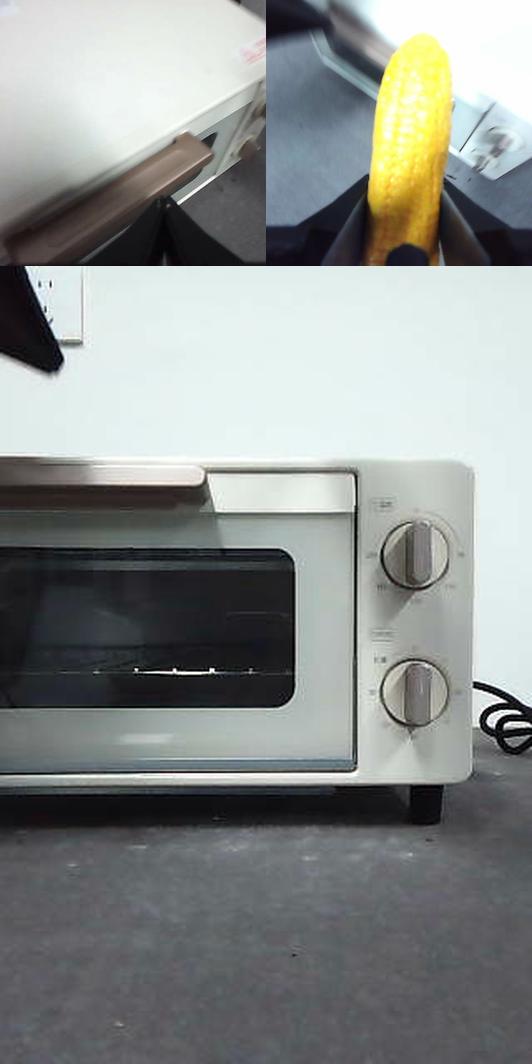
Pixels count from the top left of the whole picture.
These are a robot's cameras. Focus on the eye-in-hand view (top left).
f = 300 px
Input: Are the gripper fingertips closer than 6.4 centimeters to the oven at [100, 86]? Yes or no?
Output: No.
